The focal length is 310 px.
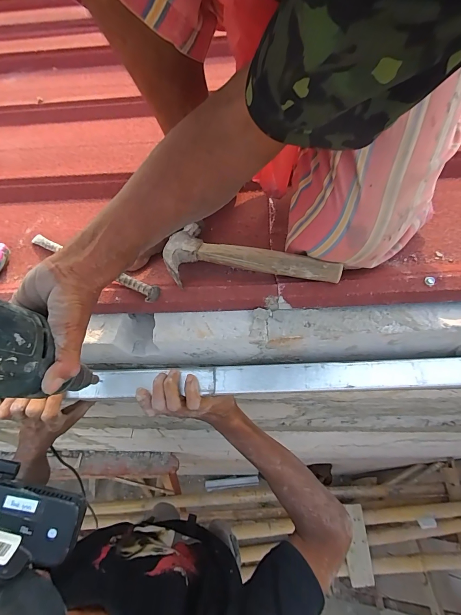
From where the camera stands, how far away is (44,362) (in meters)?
0.29

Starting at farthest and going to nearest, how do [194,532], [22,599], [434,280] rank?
[194,532] → [434,280] → [22,599]

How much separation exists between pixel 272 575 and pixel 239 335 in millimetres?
353

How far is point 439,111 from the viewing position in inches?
12.47

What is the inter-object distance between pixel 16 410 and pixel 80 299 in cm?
20.7

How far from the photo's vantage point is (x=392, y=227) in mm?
343

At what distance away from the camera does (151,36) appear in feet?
0.99

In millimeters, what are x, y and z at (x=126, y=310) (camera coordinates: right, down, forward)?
(-140, 5, 418)

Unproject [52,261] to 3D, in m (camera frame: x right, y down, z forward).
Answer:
(-0.176, -0.046, 0.306)

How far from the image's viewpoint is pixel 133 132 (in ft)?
2.09

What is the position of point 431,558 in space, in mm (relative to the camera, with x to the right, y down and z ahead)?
(977, 1221, 1503)

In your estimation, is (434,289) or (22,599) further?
(434,289)

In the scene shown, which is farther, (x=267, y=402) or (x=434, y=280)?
(x=267, y=402)

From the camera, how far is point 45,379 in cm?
28.7

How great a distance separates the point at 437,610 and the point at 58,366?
2779mm

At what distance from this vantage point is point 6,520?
25.8cm

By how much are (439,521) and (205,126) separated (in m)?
2.14

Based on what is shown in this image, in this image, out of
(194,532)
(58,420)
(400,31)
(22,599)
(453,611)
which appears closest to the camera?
(400,31)

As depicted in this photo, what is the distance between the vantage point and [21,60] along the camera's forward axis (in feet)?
2.74

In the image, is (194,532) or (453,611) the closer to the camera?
(194,532)

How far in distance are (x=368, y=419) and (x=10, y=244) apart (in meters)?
0.92

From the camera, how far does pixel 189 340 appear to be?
39.8 centimetres

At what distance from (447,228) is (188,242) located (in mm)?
379
